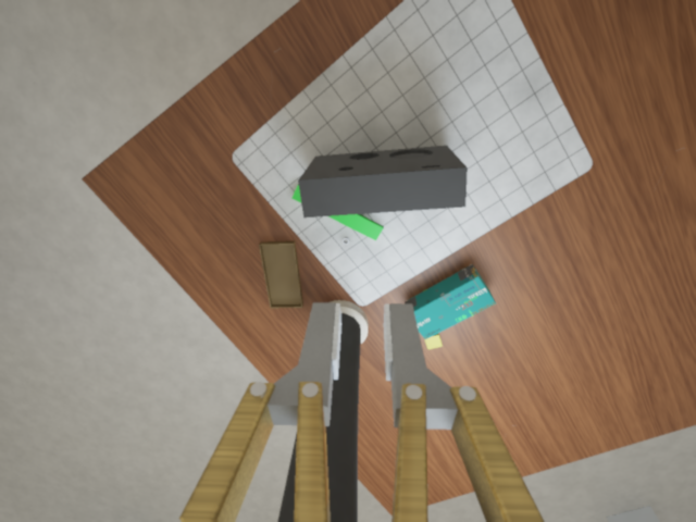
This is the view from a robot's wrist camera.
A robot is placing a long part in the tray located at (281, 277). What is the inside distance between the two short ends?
approx. 0.112 m
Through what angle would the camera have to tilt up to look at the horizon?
approx. 63 degrees
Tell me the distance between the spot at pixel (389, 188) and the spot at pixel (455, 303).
approx. 0.244 m
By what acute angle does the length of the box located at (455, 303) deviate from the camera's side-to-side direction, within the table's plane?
approx. 37 degrees
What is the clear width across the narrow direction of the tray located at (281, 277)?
approx. 0.051 m
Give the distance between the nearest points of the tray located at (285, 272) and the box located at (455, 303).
approx. 0.167 m
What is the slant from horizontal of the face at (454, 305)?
approx. 0 degrees
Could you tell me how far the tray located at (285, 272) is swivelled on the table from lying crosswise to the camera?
approx. 86 degrees
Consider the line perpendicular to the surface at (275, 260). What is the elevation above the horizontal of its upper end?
approx. 90 degrees
